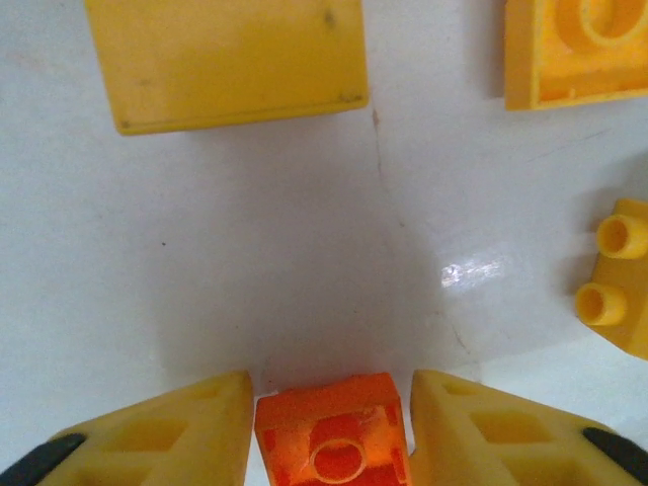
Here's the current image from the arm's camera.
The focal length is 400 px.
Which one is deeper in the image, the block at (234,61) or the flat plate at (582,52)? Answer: the flat plate
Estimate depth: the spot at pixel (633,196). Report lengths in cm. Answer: about 9.1 cm
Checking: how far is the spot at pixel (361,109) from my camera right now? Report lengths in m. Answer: about 0.080 m
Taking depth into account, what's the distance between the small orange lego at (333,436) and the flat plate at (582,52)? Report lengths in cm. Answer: about 9.1 cm
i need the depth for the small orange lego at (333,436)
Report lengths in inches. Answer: about 3.5 in
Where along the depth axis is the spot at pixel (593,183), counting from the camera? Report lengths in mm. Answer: about 89 mm
